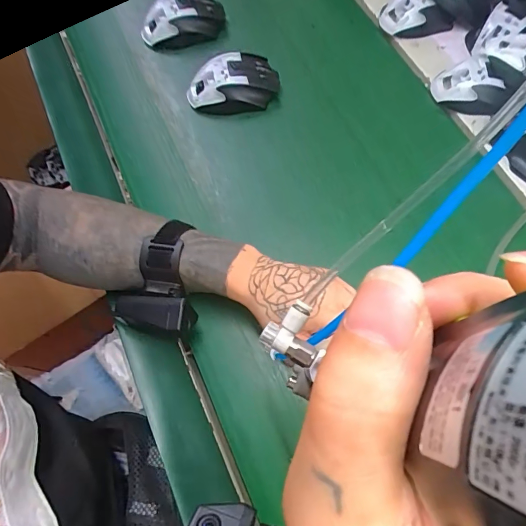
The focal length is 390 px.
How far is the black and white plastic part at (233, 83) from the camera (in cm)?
50.6
